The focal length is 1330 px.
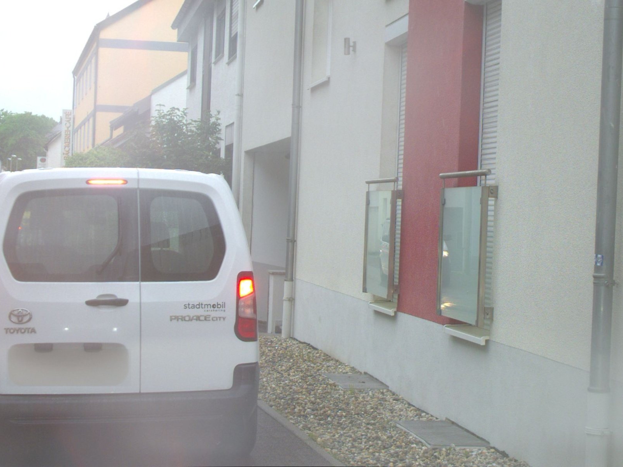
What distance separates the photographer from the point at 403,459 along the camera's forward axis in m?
8.62

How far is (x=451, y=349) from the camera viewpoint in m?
10.1

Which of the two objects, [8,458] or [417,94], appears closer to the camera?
[8,458]

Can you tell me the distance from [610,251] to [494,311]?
218 centimetres

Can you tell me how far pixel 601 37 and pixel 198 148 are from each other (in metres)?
16.1

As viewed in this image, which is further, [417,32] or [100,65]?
[100,65]

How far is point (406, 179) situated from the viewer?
40.6 feet

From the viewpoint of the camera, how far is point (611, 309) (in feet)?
22.3

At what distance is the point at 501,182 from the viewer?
9480mm

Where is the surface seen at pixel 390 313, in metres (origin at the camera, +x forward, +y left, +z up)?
(11.92, -0.71, -0.71)

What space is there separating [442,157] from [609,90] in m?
3.31

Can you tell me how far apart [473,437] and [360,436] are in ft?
2.79

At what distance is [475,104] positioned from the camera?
9.81 meters

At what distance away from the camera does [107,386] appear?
7.57m

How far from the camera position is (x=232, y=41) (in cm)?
2769

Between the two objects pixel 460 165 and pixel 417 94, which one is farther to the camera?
pixel 417 94

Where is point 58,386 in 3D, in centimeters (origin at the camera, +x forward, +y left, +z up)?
(751, 142, -86)

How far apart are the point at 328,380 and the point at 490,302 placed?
3.88 metres

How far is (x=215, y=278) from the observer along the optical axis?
772 cm

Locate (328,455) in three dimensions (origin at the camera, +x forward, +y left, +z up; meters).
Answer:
(8.53, -0.11, -1.41)

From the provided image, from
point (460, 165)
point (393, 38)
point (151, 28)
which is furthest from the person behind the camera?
point (151, 28)

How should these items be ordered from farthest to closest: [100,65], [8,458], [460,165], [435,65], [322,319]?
[100,65] > [322,319] > [435,65] > [460,165] > [8,458]

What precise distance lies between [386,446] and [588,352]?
2.17 m
